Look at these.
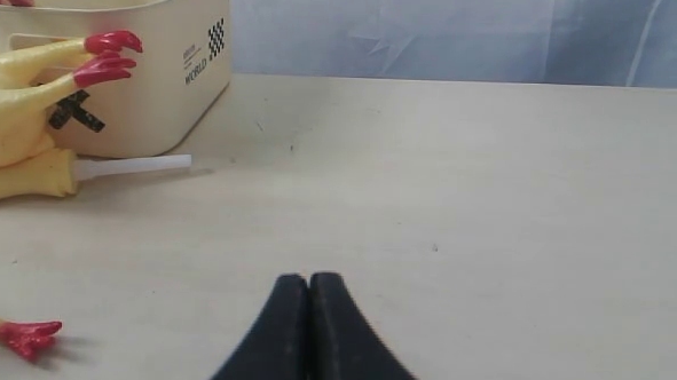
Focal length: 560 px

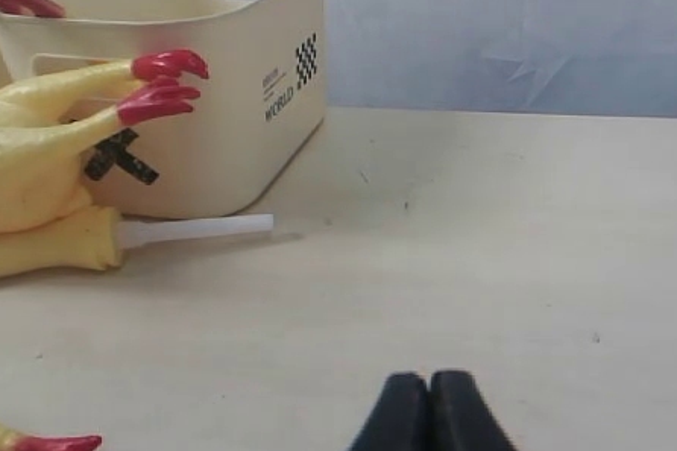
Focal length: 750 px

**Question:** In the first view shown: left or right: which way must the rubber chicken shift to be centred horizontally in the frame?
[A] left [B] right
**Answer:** B

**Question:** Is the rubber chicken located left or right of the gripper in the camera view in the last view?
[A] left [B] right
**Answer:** A

